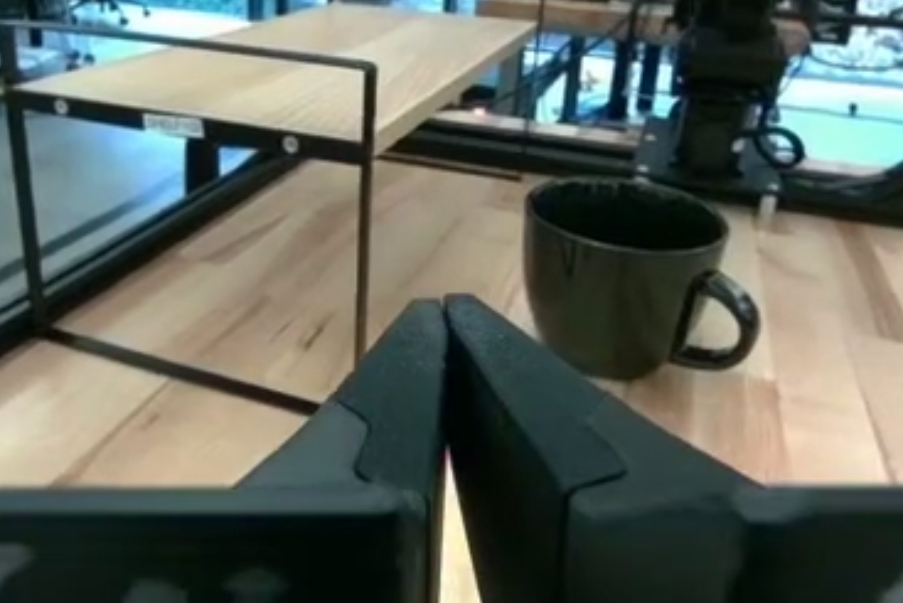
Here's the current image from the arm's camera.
<question>Suppose the lens faces south horizontally: is the black mug at [616, 303] more to the west or east of the image centre?</question>
<answer>west</answer>
<question>If you resized a life-size image of the handle at [714, 286] to match the actual dimensions of the black mug at [616, 303], would you be enlarging it?</question>
<answer>yes</answer>
